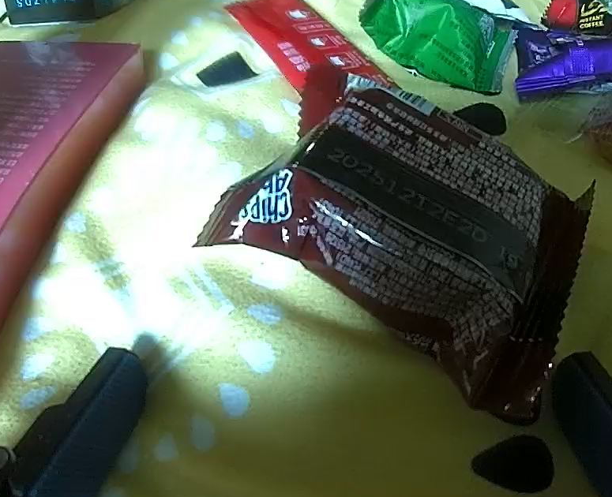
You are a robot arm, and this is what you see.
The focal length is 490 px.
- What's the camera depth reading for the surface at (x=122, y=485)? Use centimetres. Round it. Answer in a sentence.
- Relative to the camera, the surface at (x=122, y=485) sits at a depth of 9 cm.
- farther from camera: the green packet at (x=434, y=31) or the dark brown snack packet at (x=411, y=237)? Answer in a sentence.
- Of the green packet at (x=434, y=31) and the dark brown snack packet at (x=411, y=237), the one farther from the camera is the green packet.
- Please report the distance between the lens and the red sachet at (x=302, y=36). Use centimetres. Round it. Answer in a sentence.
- Relative to the camera, the red sachet at (x=302, y=36) sits at a depth of 20 cm.
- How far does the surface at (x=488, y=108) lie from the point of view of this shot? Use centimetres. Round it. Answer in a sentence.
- The camera sees the surface at (x=488, y=108) at a depth of 17 cm.
